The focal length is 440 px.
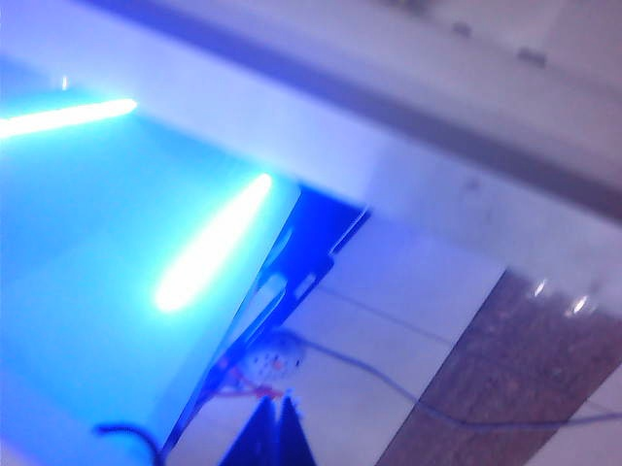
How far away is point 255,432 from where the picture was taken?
84mm

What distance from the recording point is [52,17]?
112 mm

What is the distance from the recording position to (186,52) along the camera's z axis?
4.30 inches

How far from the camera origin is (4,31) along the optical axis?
0.116m
